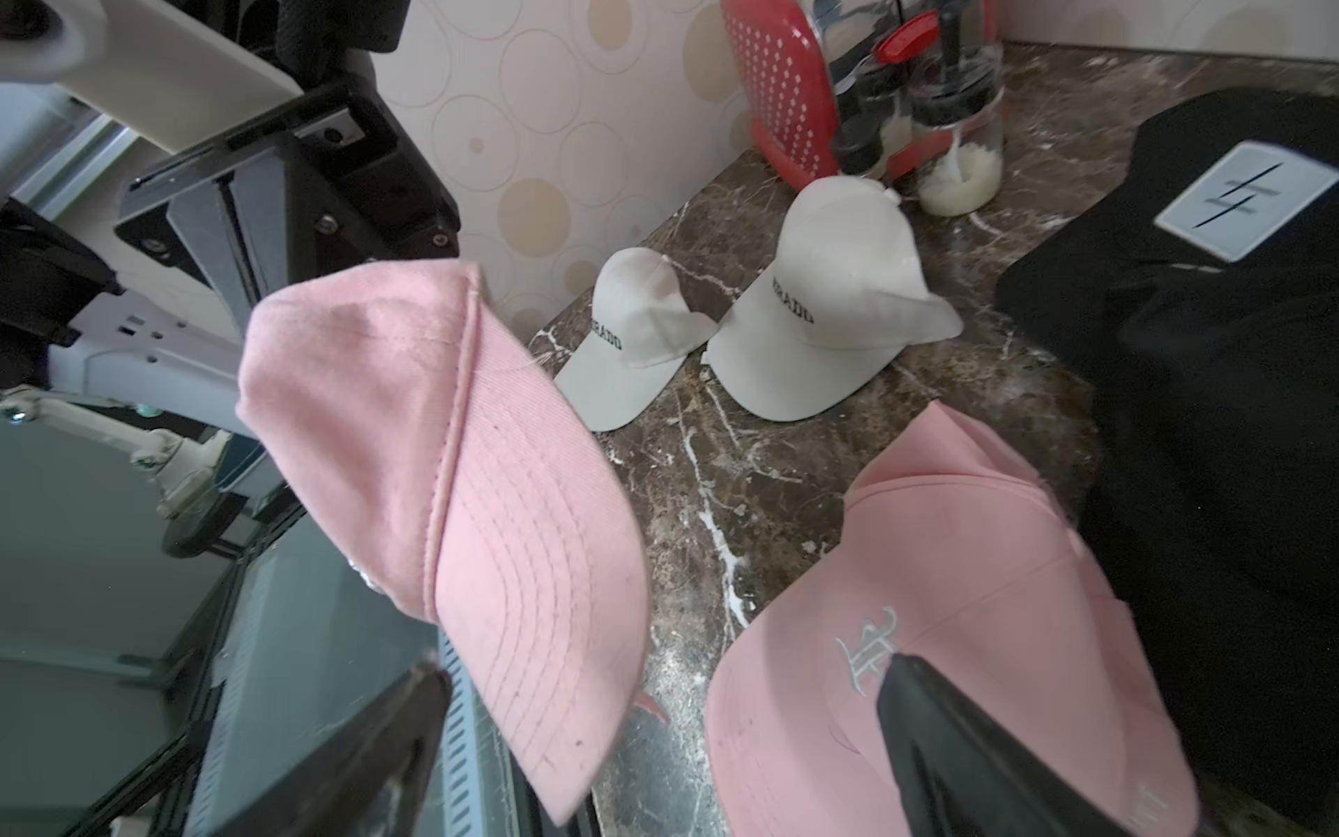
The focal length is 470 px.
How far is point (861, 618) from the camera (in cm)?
23.0
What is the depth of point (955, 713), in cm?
7.6
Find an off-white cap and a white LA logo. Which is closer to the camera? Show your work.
Off-white cap: pixel (839, 303), depth ~ 34.5 cm
White LA logo: pixel (876, 649), depth ~ 21.7 cm
Depths: 21.7 < 34.5
Answer: white LA logo
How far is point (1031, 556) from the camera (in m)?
0.20
